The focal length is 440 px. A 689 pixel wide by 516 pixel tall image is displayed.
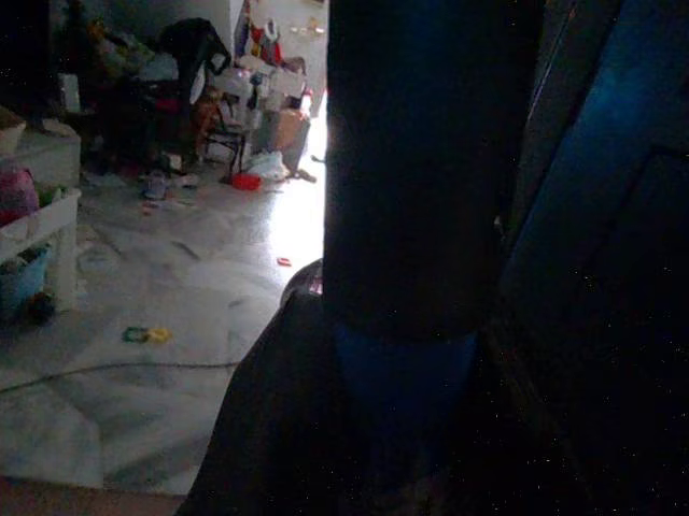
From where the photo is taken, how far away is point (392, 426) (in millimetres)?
63

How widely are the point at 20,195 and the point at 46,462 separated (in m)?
0.611

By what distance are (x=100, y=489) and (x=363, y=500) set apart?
3.595 ft

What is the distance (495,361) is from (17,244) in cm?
127.1

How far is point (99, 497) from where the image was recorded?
0.906m

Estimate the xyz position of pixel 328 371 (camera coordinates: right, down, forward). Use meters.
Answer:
(-0.002, 0.017, 0.065)

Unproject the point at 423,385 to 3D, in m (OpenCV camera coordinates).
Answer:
(0.011, 0.018, 0.061)

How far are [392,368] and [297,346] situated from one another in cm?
1.5

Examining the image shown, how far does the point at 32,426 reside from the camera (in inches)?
39.75

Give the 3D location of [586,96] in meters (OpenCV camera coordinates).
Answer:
(0.399, -0.260, 0.724)

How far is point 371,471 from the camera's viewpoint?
0.067 metres

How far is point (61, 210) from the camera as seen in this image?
48.60 inches

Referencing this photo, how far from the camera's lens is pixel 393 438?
64 mm

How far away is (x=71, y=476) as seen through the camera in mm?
930

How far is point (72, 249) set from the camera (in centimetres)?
136.4

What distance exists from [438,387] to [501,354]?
13 millimetres

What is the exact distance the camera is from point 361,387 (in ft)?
0.205
